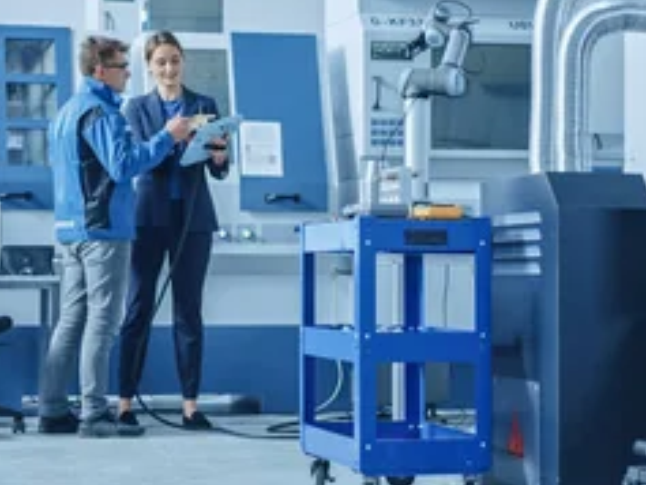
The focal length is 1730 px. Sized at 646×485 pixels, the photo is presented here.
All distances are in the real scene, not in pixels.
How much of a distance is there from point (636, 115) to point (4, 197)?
3286mm

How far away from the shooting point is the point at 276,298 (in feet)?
25.7

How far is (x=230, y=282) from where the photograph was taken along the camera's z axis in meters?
7.77

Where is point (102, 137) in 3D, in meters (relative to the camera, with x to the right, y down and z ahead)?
(-0.80, -0.38, 6.30)

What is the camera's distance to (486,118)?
7638mm

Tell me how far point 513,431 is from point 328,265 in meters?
3.26

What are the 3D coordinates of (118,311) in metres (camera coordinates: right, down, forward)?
(-0.77, 0.26, 6.51)

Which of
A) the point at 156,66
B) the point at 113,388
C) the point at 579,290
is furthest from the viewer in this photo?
the point at 113,388

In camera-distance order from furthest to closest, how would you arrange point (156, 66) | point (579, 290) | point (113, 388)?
point (113, 388) > point (156, 66) > point (579, 290)

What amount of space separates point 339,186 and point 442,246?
3408 millimetres

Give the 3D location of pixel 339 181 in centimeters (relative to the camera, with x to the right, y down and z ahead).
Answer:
(7, -28, 793)

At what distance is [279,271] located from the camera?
783cm

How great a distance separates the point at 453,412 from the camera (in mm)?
7586

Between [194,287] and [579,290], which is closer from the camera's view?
[579,290]

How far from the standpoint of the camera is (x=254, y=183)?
7679 mm

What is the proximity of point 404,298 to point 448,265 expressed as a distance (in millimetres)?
2387

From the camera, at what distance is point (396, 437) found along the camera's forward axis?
4.78m

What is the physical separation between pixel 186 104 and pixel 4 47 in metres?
1.39

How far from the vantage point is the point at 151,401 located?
7760 mm

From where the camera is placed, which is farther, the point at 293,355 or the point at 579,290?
the point at 293,355

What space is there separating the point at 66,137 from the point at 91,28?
177cm

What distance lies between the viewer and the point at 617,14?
4.89m
